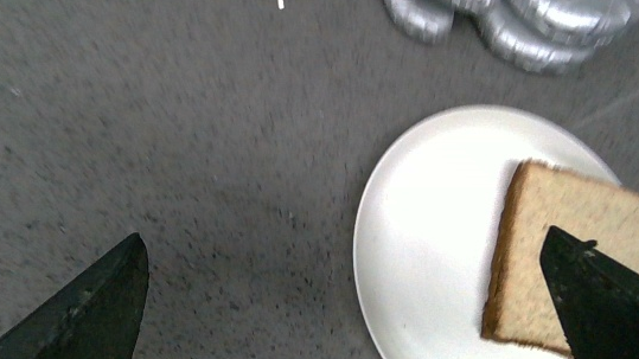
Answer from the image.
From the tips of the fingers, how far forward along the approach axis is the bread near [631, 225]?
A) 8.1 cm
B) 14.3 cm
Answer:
B)
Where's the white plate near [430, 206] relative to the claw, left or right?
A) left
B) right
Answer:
B)
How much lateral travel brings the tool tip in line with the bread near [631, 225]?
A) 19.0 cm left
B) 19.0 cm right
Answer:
B)
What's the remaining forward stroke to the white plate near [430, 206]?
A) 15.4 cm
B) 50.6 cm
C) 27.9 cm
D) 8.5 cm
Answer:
A)
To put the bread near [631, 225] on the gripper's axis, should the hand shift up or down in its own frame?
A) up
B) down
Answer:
B)
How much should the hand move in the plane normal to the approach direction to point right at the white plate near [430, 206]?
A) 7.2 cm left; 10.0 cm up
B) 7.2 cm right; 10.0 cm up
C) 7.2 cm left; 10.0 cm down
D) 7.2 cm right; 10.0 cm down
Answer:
D)
